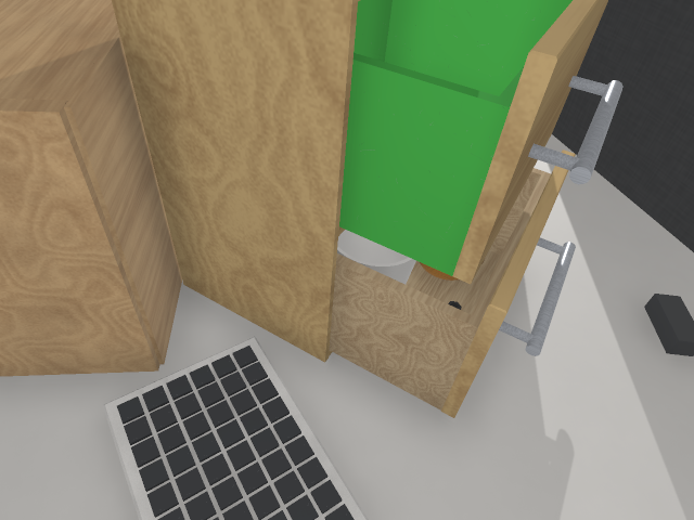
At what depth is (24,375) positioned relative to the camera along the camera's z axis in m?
0.391

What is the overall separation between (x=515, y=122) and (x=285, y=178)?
0.485ft

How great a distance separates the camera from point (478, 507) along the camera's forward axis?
0.344 metres

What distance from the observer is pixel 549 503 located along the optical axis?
35.0 cm

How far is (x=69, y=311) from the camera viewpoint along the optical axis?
13.39 inches

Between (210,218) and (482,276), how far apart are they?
0.945ft

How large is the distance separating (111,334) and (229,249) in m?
0.111

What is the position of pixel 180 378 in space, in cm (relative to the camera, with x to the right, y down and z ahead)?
(-13.5, 9.7, 38.2)

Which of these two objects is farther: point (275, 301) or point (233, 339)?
point (233, 339)

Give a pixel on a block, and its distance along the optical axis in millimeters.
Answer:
(671, 324), 457 millimeters

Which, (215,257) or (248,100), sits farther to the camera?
(215,257)

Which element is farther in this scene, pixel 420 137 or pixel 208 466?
pixel 208 466

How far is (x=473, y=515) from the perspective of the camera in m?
0.340

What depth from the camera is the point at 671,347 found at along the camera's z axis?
0.452 metres

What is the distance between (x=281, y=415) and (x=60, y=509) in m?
0.161

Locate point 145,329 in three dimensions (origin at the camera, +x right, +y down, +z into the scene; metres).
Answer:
(-0.159, 0.055, 0.370)

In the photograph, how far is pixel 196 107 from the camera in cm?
30.9

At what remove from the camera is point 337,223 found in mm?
310
